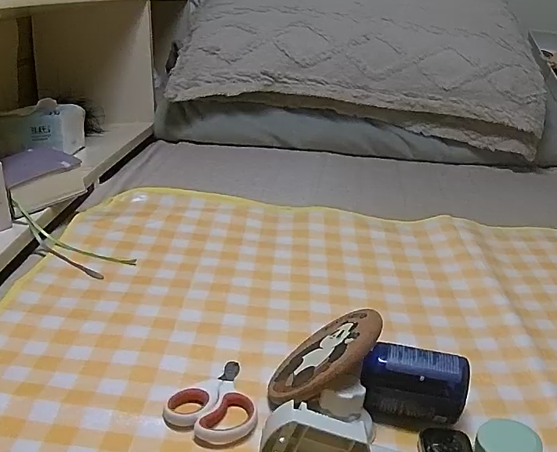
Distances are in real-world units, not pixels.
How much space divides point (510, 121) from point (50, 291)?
838 mm

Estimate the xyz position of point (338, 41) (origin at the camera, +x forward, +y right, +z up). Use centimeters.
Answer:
(103.4, 10.6, 34.2)

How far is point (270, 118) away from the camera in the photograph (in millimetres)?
1065

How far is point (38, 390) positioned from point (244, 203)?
43.7cm

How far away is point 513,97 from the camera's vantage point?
1.002 metres

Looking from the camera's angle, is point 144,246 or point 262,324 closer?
point 262,324

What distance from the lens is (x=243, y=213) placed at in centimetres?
75.3

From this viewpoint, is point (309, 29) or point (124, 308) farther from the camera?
point (309, 29)

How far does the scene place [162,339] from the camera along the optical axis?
471 millimetres

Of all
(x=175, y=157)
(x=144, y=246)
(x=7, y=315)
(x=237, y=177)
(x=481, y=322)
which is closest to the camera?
(x=7, y=315)

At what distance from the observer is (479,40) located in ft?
3.390

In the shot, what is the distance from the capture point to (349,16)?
105.8 centimetres

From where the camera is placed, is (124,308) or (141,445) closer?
(141,445)

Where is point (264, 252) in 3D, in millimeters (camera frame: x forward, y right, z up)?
(661, -16, -30)

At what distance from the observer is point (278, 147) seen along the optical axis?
1091 mm

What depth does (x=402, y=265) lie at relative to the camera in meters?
0.661

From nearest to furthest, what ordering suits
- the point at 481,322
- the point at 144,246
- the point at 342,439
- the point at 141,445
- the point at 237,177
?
the point at 342,439 → the point at 141,445 → the point at 481,322 → the point at 144,246 → the point at 237,177

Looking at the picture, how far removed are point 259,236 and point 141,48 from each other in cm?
56.9

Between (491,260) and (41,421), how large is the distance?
535mm

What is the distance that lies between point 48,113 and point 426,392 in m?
0.718

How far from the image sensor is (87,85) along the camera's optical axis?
3.604 ft

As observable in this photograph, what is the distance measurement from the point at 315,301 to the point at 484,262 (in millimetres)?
232

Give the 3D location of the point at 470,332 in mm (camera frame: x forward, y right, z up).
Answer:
(527, 182, -98)
